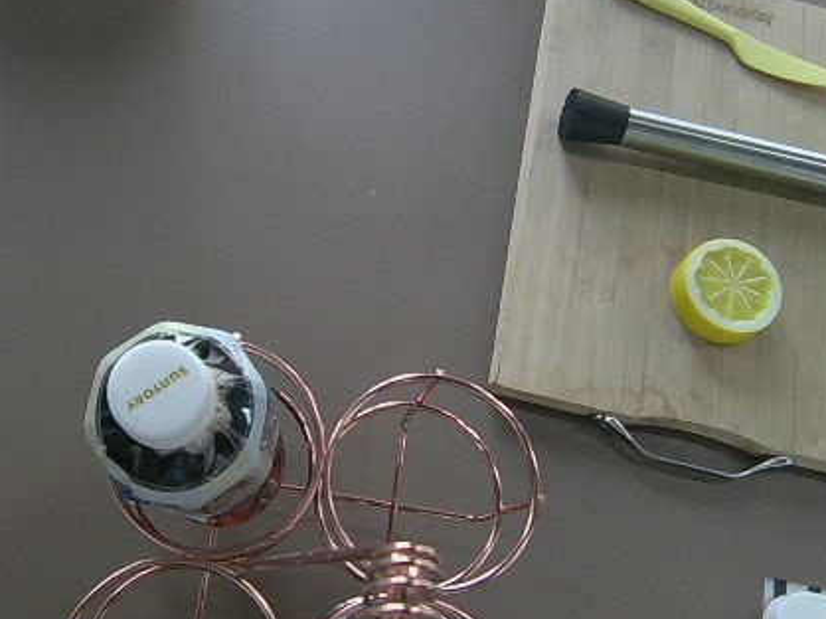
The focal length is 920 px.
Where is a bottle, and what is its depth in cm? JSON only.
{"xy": [182, 408], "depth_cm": 32.0}
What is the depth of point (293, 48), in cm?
60.0
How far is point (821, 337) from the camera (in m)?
0.548
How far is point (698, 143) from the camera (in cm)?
56.4
